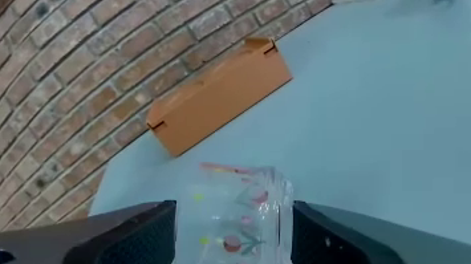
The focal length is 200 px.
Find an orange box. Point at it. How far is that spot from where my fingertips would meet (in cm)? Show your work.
Where the fingertips would meet: at (214, 200), depth ≈ 10.7 cm
Orange box: at (222, 96), depth ≈ 30.9 cm
Forward = object depth - fingertip depth = 30.9 - 10.7 = 20.2 cm
Right of the fingertips ≈ 0.0 cm
Down from the fingertips ≈ -6.8 cm
Distance = √(forward² + right² + down²) = √(20.2² + 0.0² + (-6.8)²) = 21.3 cm
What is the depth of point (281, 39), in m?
0.559
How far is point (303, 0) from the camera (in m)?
0.567
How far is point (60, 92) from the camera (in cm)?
45.0
